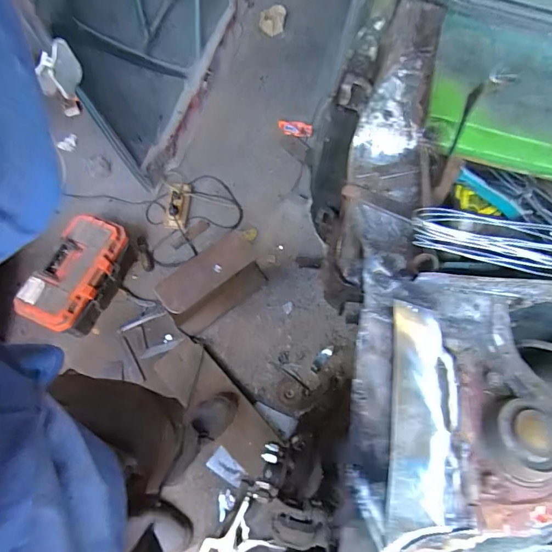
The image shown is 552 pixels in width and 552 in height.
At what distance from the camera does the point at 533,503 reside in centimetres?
36.3

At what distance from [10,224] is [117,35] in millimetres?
1309

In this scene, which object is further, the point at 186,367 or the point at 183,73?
the point at 183,73

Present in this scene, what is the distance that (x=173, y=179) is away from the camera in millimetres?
1754

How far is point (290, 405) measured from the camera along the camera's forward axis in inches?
54.22

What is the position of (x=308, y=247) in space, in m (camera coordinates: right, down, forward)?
(0.125, -0.110, 1.626)

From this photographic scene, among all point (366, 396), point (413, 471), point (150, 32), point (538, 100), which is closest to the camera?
point (413, 471)

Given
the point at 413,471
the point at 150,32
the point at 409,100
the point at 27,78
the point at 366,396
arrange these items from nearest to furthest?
1. the point at 27,78
2. the point at 413,471
3. the point at 366,396
4. the point at 409,100
5. the point at 150,32

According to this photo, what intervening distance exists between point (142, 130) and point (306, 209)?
2.309 ft

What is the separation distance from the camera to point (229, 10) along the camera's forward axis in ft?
6.63

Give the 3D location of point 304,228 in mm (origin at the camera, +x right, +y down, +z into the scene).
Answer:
(113, -191, 1672)

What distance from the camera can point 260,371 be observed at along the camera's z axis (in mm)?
1426

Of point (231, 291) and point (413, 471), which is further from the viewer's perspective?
point (231, 291)

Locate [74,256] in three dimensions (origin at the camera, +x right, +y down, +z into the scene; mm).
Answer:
(-660, -64, 1366)

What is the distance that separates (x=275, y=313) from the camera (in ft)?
4.96

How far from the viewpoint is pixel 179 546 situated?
119.2 cm

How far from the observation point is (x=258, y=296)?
154.2 cm

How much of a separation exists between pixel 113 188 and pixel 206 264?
2.214ft

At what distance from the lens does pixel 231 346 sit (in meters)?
1.45

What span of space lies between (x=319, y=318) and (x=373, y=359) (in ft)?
3.56

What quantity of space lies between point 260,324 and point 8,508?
4.113ft

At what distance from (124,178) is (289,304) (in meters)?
0.83

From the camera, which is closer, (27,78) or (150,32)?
(27,78)
